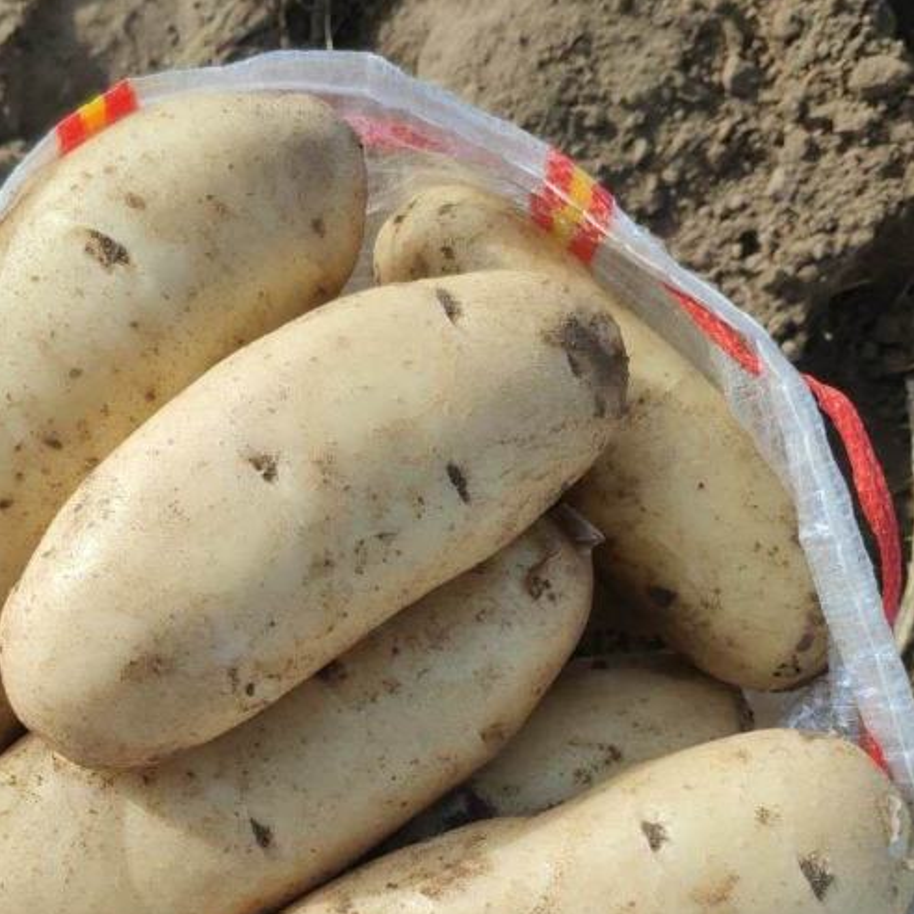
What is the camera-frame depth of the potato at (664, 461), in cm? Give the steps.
Opposite edges: (433, 185), (820, 677)
Actual size across the view ≈ 18.5 cm
Size in pixels = √((820 − 433)² + (677 − 185)²) = 626 px
Focal length ≈ 1510 px
Distance = focal length × actual size / size in pixels = 1510 × 18.5 / 626 = 44.6 cm
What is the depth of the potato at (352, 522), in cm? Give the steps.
Opposite edges: (11, 710), (607, 310)
Actual size across the view ≈ 18.6 cm
Size in pixels = √((607 − 11)² + (710 − 310)²) = 718 px
Distance = focal length × actual size / size in pixels = 1510 × 18.6 / 718 = 39.1 cm
